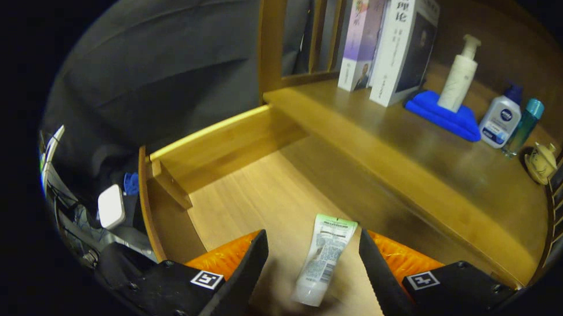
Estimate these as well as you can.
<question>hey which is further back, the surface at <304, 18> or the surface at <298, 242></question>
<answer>the surface at <304, 18></answer>
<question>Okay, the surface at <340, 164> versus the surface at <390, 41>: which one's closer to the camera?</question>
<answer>the surface at <390, 41></answer>
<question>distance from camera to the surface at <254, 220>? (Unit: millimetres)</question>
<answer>about 239 millimeters</answer>
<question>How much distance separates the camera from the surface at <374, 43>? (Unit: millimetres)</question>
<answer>about 227 millimeters</answer>
